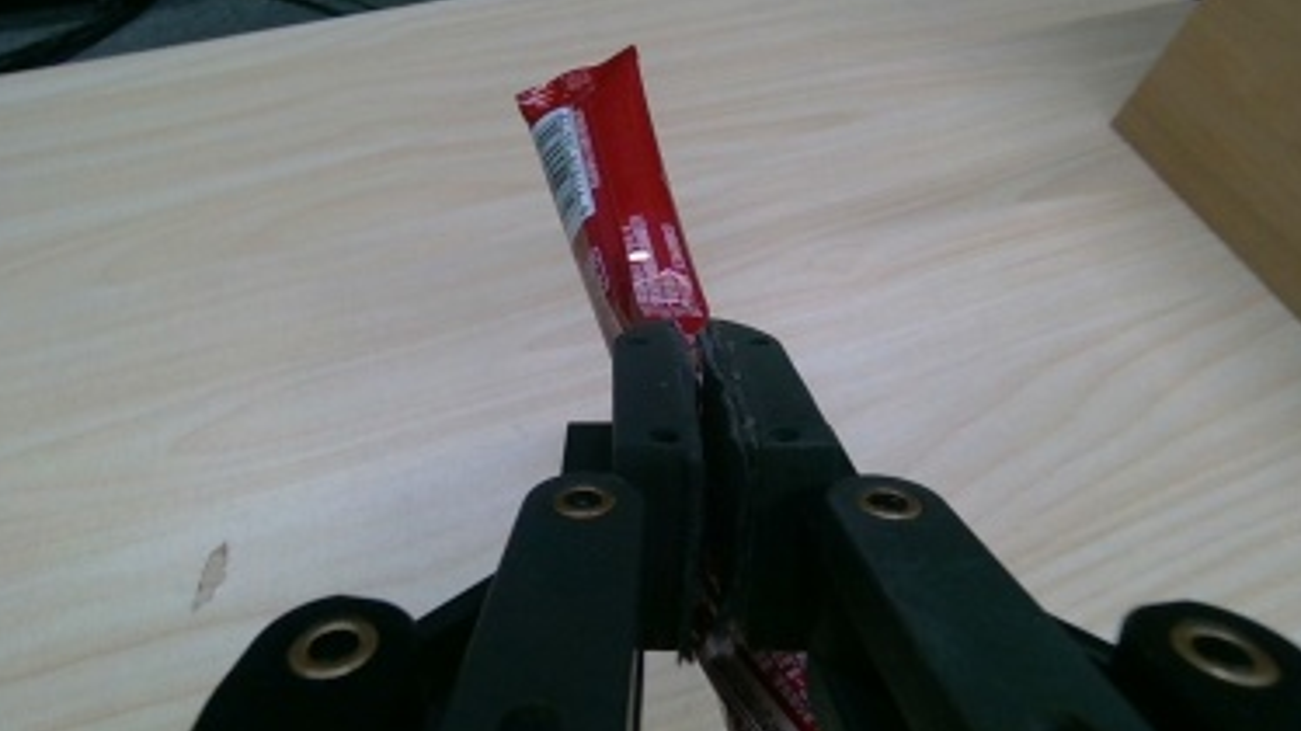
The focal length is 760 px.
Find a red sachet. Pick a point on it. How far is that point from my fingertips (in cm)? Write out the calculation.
Where the fingertips would meet: at (690, 398), depth ~ 11.4 cm
Red sachet: at (586, 116), depth ~ 14.0 cm
Forward = object depth - fingertip depth = 14.0 - 11.4 = 2.6 cm
Right of the fingertips ~ -1.7 cm
Down from the fingertips ~ -5.1 cm
Distance = sqrt(forward**2 + right**2 + down**2) = sqrt(2.6**2 + (-1.7)**2 + (-5.1)**2) = 6.0 cm
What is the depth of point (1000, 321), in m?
0.233
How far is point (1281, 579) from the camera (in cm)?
19.1
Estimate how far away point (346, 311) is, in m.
0.230
